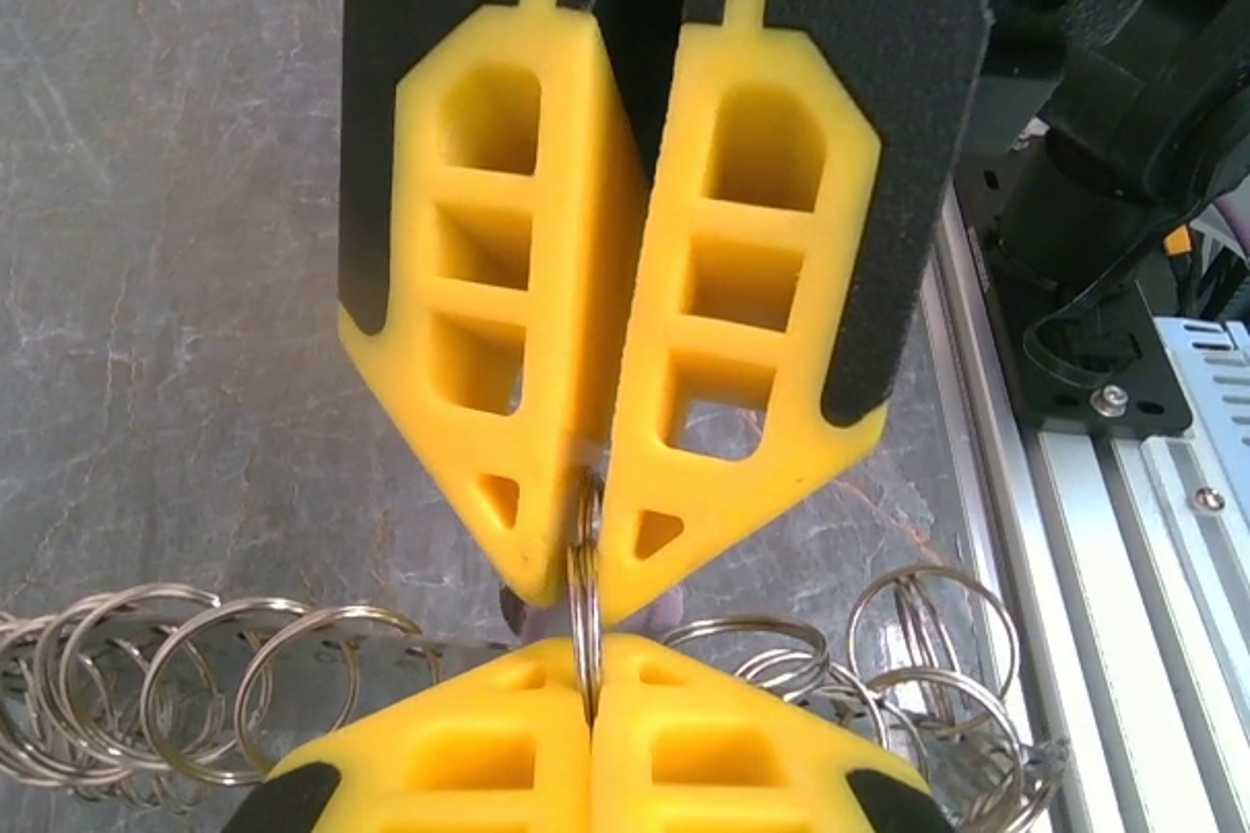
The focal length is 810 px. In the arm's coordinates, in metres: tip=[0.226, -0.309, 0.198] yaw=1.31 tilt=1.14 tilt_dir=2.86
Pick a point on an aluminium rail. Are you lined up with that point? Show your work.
Aluminium rail: at (1086, 561)
Going straight down, the gripper lands at: (590, 677)
Offset right in the image ≈ 0.194 m
Offset up in the image ≈ 0.108 m
Image right, in the arm's axes = (cos(yaw), sin(yaw)) = (cos(1.31), sin(1.31)) = (0.258, 0.966)
Image up, in the arm's axes = (-sin(yaw), cos(yaw)) = (-0.966, 0.258)
Move = offset right * image right + offset up * image up = 0.194 * (0.258, 0.966) + 0.108 * (-0.966, 0.258) = (-0.054, 0.215) m
New position = tip + move = (0.226, -0.309) + (-0.054, 0.215) = (0.172, -0.094) m
Distance to move = sqrt((-0.054)^2 + 0.215^2) = 0.222 m
Lined up (within 0.02 m)? 0.222 >= 0.02, so no
